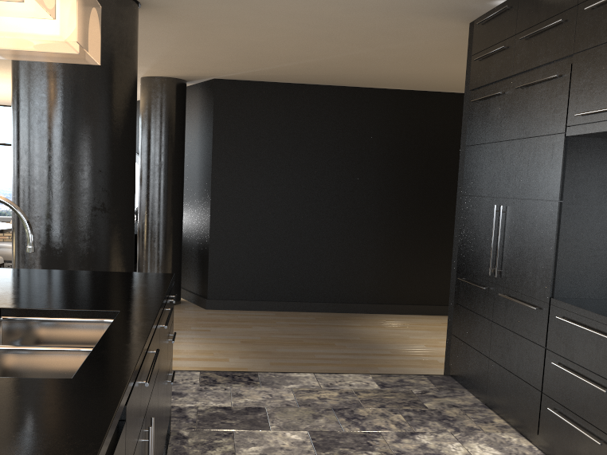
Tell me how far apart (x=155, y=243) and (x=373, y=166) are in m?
2.79

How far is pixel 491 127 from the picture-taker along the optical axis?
14.9 feet

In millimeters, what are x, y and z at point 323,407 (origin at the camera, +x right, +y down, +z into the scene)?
(123, 1088, 4200)

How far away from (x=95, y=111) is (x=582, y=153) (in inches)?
115

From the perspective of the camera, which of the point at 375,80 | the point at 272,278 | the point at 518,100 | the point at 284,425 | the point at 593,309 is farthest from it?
the point at 272,278

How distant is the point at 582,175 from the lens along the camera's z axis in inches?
142

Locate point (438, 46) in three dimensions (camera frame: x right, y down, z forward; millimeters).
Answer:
(1117, -1494, 5973)

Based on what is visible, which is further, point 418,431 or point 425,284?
point 425,284

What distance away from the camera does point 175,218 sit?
8.53 m

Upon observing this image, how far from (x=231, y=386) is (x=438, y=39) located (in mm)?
3172

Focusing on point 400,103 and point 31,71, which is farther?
point 400,103

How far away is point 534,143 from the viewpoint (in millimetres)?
3924

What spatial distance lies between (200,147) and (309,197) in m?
1.48

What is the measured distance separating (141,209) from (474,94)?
4.81m

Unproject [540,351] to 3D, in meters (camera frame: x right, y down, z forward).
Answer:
(1.25, 0.66, 3.71)

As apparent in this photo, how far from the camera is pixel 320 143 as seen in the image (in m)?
8.49

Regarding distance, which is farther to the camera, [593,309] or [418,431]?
[418,431]

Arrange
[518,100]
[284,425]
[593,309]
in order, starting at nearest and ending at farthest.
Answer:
[593,309] < [284,425] < [518,100]

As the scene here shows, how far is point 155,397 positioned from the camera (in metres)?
2.51

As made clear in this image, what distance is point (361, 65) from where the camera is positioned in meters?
7.05

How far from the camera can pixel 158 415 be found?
2656 millimetres

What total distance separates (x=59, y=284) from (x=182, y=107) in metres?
5.72

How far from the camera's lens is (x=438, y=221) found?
28.7ft
